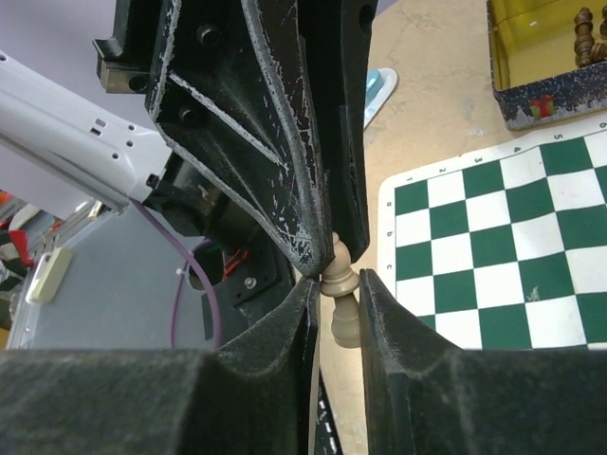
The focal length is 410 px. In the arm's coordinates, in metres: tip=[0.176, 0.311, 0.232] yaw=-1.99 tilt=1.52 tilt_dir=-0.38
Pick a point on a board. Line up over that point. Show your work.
Board: pixel (542, 234)
Going straight down, the gripper lands at: (340, 276)
Offset right in the image ≈ 0.066 m
Offset up in the image ≈ 0.124 m
Image right, in the arm's axes = (cos(yaw), sin(yaw)) = (cos(-1.99), sin(-1.99)) = (-0.407, -0.913)
Image up, in the arm's axes = (-sin(yaw), cos(yaw)) = (0.913, -0.407)
Move = offset right · image right + offset up · image up = 0.066 · (-0.407, -0.913) + 0.124 · (0.913, -0.407) = (0.086, -0.111) m
Goal = tip + move = (0.176, 0.311) + (0.086, -0.111) = (0.262, 0.200) m
Distance to move = √(0.086² + (-0.111)²) = 0.140 m
Lined up before the move (within 0.02 m)? 0.140 ≥ 0.02, so no
